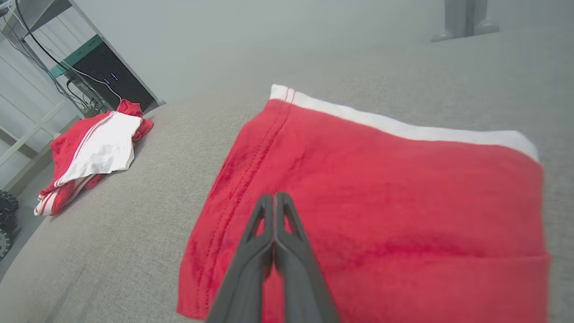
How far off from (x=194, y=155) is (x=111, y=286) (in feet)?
0.524

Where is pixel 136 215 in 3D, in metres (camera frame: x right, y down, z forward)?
(-0.168, 0.060, 0.279)

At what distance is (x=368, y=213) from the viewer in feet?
0.455

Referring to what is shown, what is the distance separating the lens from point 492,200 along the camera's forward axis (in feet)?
0.403

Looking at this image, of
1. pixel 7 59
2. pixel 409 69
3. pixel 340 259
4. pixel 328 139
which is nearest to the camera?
pixel 340 259

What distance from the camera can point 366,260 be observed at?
0.128 metres

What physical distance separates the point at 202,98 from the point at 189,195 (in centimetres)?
26.9

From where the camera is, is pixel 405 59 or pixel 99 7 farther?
pixel 99 7

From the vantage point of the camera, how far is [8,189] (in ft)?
6.525

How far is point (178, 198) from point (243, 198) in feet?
0.491

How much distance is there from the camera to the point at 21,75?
2.066 meters

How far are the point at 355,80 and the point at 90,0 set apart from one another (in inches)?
35.37

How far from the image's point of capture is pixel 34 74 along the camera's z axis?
2132 mm

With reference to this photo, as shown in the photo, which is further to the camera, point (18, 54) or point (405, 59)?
point (18, 54)

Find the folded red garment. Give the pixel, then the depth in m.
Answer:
(381, 204), 0.139 m

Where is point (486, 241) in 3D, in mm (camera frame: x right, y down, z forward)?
(87, 35, 115)

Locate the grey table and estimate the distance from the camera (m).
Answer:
[117,241], 0.264 m

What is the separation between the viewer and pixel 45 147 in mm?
2197

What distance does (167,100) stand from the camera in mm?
1004
